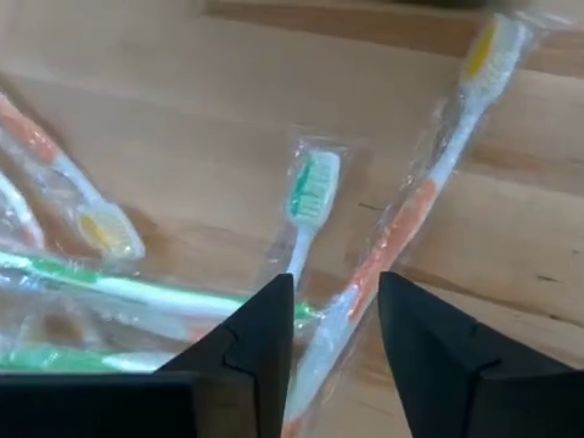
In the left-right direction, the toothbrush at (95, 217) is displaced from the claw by 10.3 cm to the left.
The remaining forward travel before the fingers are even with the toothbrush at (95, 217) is 6.6 cm.
